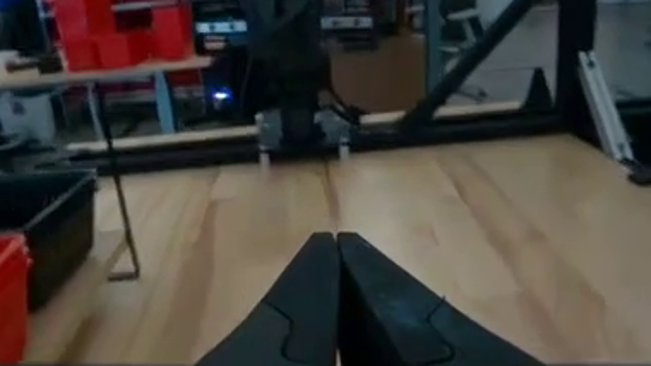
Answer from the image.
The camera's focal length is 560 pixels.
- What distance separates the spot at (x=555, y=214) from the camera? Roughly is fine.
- 55 cm
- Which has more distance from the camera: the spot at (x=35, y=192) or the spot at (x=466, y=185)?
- The spot at (x=466, y=185)
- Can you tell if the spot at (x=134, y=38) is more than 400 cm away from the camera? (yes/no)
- No
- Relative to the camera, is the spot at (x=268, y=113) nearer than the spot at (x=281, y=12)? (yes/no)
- No
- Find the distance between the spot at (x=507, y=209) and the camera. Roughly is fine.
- 57 cm
